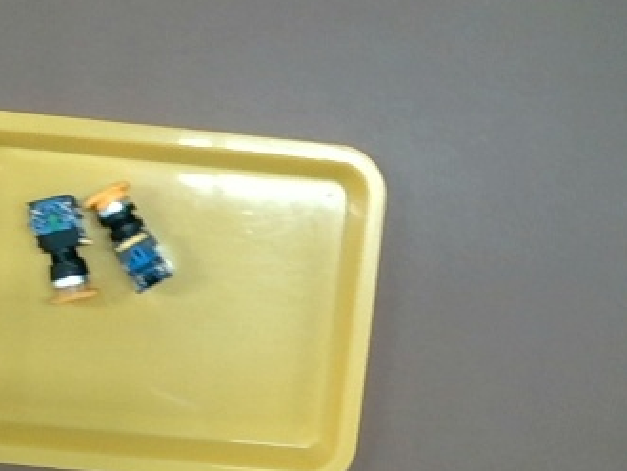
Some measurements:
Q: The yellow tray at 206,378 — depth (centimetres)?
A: 57.5
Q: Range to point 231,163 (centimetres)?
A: 56.6
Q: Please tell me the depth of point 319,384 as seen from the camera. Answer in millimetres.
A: 588
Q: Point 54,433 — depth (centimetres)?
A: 55.3
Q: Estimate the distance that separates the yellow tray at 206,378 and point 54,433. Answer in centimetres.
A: 12.8
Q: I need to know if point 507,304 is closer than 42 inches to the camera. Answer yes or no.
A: yes
